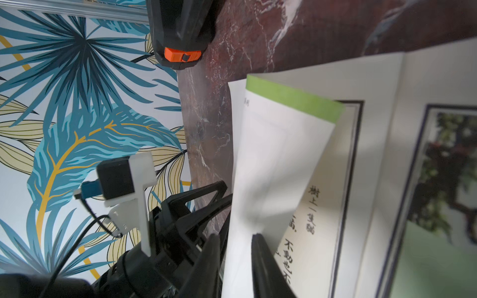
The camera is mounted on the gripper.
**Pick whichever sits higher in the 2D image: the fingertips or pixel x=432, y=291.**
The fingertips

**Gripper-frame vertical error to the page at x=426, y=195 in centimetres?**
4.1 centimetres up

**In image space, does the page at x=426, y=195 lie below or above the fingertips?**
Above

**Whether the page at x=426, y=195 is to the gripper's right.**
Yes

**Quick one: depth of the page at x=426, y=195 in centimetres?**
About 6.8 centimetres

